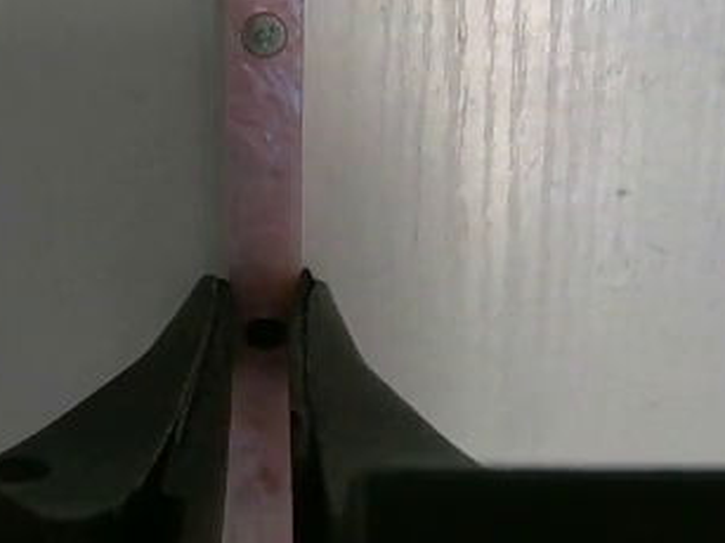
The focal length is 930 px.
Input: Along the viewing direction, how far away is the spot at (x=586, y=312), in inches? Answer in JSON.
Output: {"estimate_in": 6.2}
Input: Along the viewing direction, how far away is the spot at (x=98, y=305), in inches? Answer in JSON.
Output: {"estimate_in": 5.8}
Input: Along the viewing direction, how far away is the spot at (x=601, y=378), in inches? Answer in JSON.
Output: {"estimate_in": 6.3}
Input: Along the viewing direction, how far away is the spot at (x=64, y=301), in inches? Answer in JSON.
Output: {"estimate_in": 5.8}
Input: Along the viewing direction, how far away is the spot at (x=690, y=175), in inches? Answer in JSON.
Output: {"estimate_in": 5.9}
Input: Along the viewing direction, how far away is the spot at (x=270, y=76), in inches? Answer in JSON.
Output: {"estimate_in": 5.3}
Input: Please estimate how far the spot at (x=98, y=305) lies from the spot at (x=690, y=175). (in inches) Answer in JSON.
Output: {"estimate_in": 3.8}
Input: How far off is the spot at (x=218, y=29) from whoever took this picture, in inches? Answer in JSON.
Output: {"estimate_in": 5.4}
